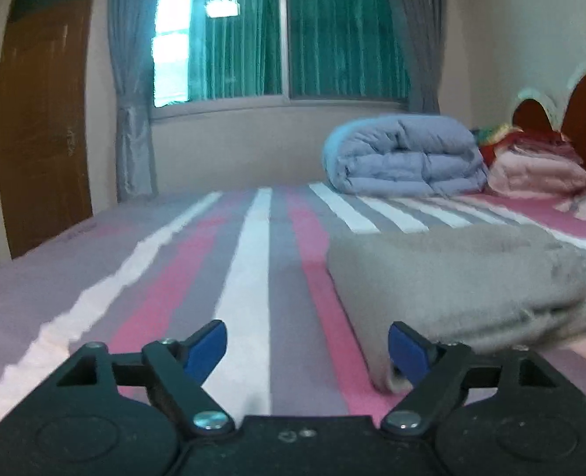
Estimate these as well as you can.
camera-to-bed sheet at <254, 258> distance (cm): 50
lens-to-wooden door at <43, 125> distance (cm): 162
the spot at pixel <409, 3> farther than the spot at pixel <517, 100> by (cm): 22
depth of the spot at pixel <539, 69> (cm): 117
